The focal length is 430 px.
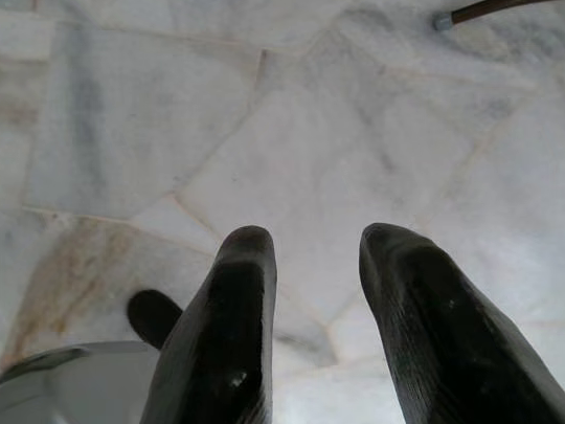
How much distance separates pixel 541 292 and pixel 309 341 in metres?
0.39

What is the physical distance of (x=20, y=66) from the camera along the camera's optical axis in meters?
0.71

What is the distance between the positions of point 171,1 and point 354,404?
74.7cm

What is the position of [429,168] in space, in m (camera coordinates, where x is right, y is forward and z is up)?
(0.248, 0.715, 0.074)

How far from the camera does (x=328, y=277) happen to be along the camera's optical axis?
691mm

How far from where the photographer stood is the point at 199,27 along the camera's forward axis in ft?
2.39

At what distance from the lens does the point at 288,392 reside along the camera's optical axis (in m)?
0.67

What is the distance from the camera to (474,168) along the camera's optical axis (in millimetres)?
718

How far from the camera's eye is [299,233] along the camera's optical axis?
2.285ft

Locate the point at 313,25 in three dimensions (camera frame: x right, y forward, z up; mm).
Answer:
(54, 736, 326)

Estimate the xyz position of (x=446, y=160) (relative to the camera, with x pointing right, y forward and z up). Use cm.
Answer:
(27.7, 71.8, 8.7)

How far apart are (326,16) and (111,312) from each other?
24.41 inches

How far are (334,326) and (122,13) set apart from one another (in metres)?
0.65

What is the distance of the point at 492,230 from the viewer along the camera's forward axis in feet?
2.33

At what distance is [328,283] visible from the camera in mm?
690

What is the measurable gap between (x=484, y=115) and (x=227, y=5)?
1.593ft

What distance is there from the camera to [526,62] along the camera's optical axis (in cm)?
74.3

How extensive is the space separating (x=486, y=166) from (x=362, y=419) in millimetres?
463
